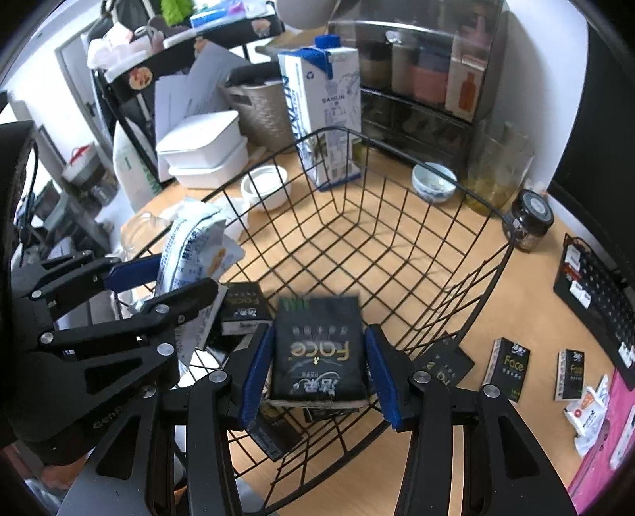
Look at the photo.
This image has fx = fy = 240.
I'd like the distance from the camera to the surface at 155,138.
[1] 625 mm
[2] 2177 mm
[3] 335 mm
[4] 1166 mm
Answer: 3
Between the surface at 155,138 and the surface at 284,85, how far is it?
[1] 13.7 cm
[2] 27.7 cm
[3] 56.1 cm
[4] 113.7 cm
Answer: 2
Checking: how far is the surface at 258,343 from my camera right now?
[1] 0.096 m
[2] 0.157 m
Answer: 1
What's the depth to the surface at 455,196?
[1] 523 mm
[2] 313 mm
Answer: 2
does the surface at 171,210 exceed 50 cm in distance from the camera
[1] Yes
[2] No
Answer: 2
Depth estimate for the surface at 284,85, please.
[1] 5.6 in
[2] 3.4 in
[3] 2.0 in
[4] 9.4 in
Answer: 4
